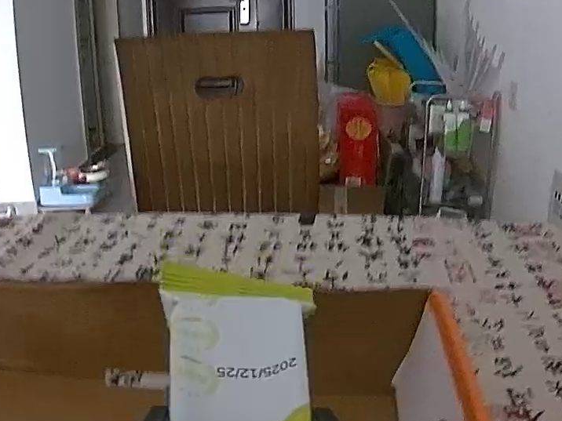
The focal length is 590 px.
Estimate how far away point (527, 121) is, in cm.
153.3
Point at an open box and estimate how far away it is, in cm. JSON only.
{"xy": [428, 345], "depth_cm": 28.4}
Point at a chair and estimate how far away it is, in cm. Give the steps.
Position in the image: (220, 117)
Opposite edges: (126, 127), (318, 120)
Span in the image = √((318 − 126)² + (127 − 120)²) = 192 px
Actual span ≈ 37.2 cm
Distance from the camera = focal length × actual span / span in the image = 590 × 37.2 / 192 = 114.3 cm
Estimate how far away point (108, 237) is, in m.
0.566
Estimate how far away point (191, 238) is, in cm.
55.4
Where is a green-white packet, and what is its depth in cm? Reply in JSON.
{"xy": [239, 399], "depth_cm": 13.9}
